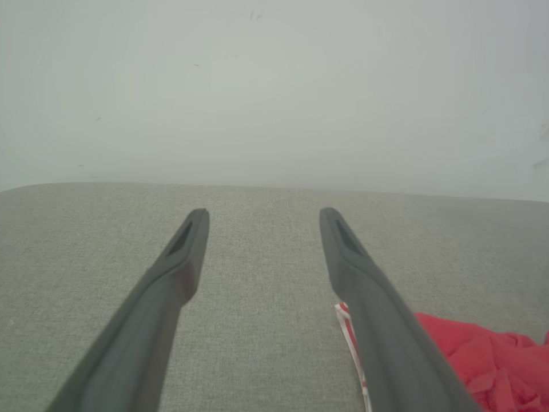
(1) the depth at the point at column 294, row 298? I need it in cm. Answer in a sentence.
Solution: It's 27.6 cm away.
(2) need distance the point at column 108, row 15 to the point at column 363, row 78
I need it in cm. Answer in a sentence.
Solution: It comes to 49.5 cm.
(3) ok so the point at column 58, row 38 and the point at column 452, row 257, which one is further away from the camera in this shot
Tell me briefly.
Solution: Looks like the point at column 58, row 38.
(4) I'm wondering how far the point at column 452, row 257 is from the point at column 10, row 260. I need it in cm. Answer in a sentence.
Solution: They're about 50.3 cm apart.
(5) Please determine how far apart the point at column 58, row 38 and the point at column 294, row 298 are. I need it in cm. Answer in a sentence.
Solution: They're about 62.5 cm apart.
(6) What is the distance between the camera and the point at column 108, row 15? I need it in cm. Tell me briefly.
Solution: Maybe 48.1 cm.
